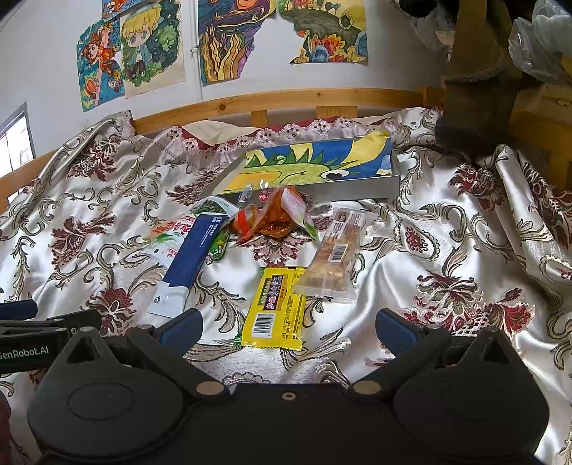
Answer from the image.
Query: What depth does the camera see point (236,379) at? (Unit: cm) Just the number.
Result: 18.5
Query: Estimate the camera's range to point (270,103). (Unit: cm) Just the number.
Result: 67.8
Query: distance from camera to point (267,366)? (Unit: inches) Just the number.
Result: 7.6
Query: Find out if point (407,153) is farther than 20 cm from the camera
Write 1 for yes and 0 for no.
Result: 1
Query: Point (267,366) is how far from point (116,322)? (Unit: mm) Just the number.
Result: 187
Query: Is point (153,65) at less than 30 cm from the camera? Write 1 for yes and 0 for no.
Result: 0
